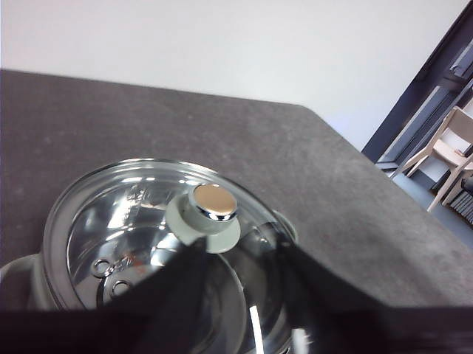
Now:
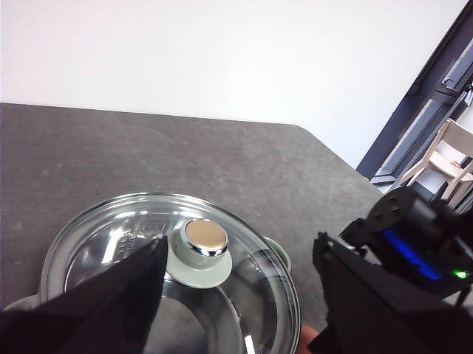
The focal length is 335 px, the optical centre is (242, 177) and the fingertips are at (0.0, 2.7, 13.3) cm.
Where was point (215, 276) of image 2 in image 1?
[222, 243]
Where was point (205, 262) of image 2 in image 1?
[213, 226]
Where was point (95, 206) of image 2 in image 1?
[99, 169]
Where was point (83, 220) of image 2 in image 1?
[87, 182]
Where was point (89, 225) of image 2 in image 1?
[93, 187]
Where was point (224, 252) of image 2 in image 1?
[232, 218]
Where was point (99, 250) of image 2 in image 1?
[104, 215]
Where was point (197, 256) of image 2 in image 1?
[205, 220]
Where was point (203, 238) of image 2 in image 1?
[212, 202]
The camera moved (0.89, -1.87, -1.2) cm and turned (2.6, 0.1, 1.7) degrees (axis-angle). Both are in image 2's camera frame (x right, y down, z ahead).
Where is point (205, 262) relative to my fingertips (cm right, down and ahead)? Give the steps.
In image 1: (213, 226)
Lens distortion: small
Corrected for the turn = (213, 226) rotated by (-2.6, -0.1, -1.7) degrees = (214, 243)
Parallax in y = 243 - 262 = -19 px
Pixels from centre = 243 - 177 = 66 px
Depth = (focal length · move down - pixels from centre · move ahead) / parallax = (335 · (-1.87) - 66 · (-1.2)) / (-19) = (-626.45 - (-79.2)) / (-19) = -547.25 / (-19) = 28.8 cm
Right of the camera = (x - centre x) · depth / focal length = (205 - 242) · 28.8 / 335 = -3.2 cm
Down from the camera = (y - centre y) · depth / focal length = (262 - 177) · 28.8 / 335 = 7.3 cm
Offset = (right, down, depth) - fingertips = (-3.2, 7.3, 28.8) - (0.0, 2.7, 13.3) = (-3.2, 4.6, 15.5) cm
If I closed now, would that point be between the fingertips? no
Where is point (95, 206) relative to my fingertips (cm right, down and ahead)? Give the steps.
In image 1: (99, 169)
Lens distortion: small
Corrected for the turn = (99, 169) rotated by (-2.6, -0.1, -1.7) degrees = (98, 188)
Parallax in y = 188 - 206 = -18 px
Pixels from centre = 188 - 177 = 11 px
Depth = (focal length · move down - pixels from centre · move ahead) / parallax = (335 · (-1.87) - 11 · (-1.2)) / (-18) = (-626.45 - (-13.2)) / (-18) = -613.25 / (-18) = 34.1 cm
Right of the camera ≈ -14.8 cm
Down from the camera ≈ 3.0 cm
Offset = (right, down, depth) - fingertips = (-14.8, 3.0, 34.1) - (0.0, 2.7, 13.3) = (-14.8, 0.3, 20.8) cm
If I closed now, would that point be between the fingertips? no
